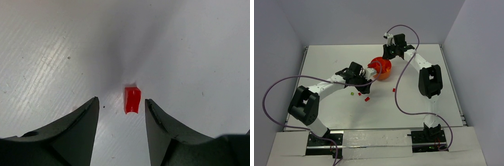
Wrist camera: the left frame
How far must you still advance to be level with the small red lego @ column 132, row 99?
Approx. 0.035 meters.
